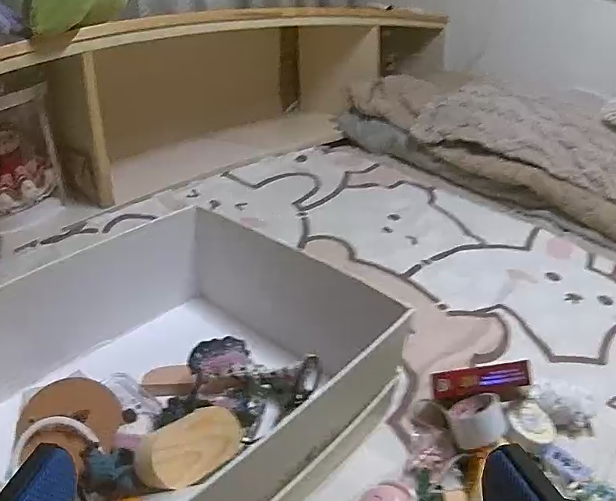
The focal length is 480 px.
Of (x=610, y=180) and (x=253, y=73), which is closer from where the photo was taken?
(x=610, y=180)

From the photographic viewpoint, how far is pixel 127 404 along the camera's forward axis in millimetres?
370

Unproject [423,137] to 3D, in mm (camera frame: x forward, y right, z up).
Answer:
(914, 227, 226)

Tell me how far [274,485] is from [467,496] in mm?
156

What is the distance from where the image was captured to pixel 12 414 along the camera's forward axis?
1.170 ft

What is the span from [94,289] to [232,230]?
0.146 metres

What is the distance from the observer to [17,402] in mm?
369

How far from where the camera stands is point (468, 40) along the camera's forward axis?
121.7 cm

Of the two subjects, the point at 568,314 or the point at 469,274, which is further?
the point at 469,274

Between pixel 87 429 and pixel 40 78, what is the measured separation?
1.835ft

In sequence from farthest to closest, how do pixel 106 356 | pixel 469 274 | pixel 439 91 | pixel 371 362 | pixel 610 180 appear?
1. pixel 439 91
2. pixel 610 180
3. pixel 469 274
4. pixel 106 356
5. pixel 371 362

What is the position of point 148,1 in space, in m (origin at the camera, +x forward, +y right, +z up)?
(0.932, -0.342, 0.567)

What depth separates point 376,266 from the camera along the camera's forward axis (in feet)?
2.114

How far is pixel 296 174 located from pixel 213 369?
0.551 metres

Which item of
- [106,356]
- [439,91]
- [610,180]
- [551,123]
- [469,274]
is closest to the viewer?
[106,356]

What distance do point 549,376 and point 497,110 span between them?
57.3cm

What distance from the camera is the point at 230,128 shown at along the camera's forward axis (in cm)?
110.3

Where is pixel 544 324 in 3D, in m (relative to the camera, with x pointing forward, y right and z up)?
(0.530, 0.288, -0.083)

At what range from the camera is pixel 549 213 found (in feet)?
2.558

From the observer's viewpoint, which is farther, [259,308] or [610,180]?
[610,180]

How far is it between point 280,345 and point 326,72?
2.889ft

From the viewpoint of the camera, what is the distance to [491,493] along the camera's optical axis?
0.101m

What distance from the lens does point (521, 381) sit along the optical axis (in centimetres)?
35.9
